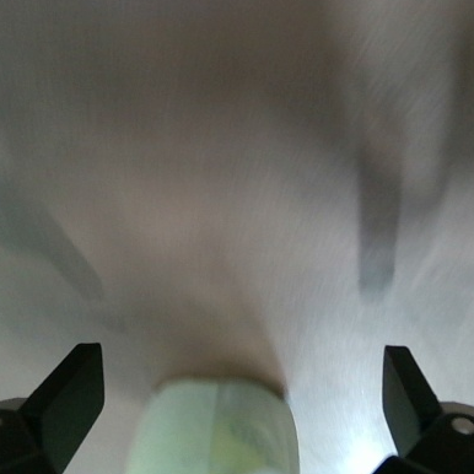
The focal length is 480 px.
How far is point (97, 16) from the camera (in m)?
0.10
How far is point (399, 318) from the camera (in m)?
0.17
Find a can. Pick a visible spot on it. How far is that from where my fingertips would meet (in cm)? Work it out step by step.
Where the fingertips would meet: at (242, 373), depth ≈ 16.4 cm
Can: at (222, 434), depth ≈ 18.8 cm
Forward = object depth - fingertip depth = 18.8 - 16.4 = 2.4 cm
Right of the fingertips ≈ -0.9 cm
Down from the fingertips ≈ 3.3 cm
Straight-line distance = √(forward² + right² + down²) = √(2.4² + (-0.9)² + 3.3²) = 4.2 cm
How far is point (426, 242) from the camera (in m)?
0.14
